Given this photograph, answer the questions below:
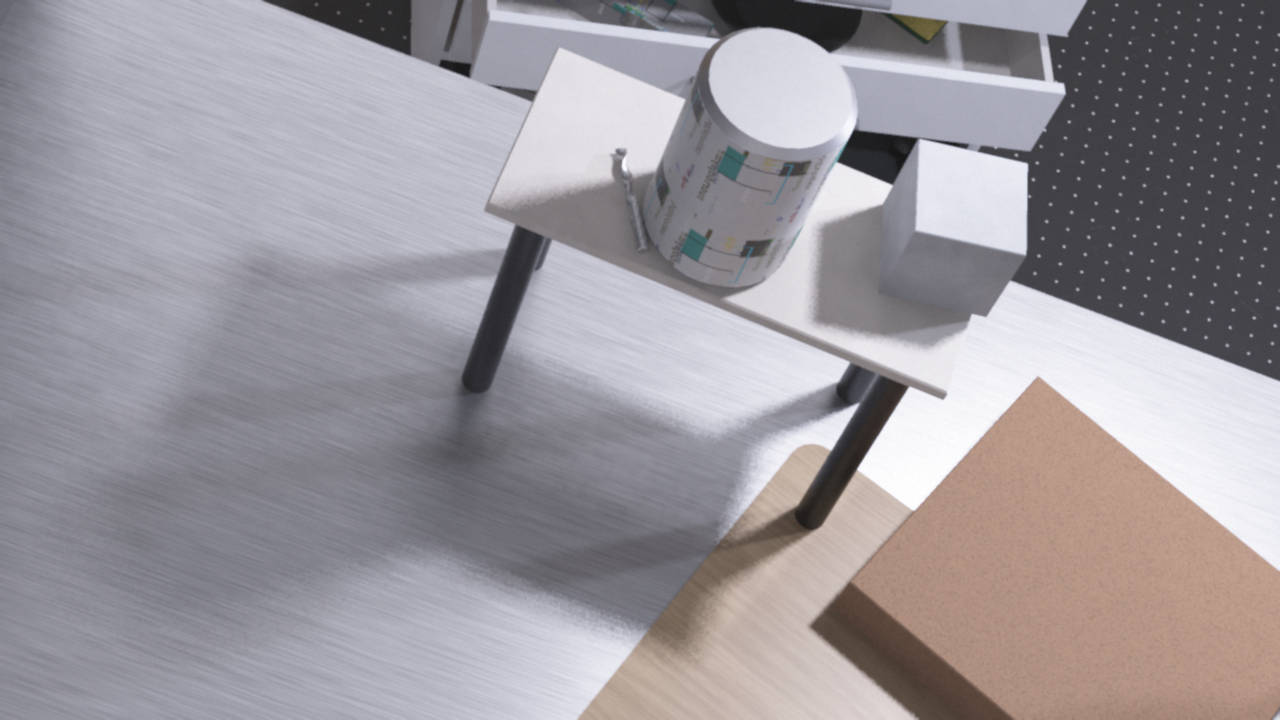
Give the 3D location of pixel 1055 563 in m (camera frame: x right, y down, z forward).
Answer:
(0.215, 0.105, 1.359)

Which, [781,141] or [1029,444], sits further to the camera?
[1029,444]

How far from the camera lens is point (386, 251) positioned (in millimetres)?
1398

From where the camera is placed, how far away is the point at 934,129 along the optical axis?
2.46 meters

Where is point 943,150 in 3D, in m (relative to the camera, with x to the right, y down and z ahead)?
(0.144, -0.099, 1.242)

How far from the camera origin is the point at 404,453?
1335 mm

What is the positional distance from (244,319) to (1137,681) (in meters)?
0.49

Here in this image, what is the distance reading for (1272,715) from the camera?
4.402ft

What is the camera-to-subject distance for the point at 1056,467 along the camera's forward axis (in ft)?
4.56

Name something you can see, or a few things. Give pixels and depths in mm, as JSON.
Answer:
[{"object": "can", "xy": [748, 156], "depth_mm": 1150}]

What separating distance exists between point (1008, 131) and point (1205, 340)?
0.40m

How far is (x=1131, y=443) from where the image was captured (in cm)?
145.0

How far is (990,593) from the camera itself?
1339 mm

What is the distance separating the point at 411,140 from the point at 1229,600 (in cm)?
50.4

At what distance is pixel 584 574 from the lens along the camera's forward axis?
4.343 feet

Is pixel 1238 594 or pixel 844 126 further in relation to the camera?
pixel 1238 594

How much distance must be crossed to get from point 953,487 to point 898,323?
150 millimetres

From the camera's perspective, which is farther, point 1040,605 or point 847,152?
point 847,152
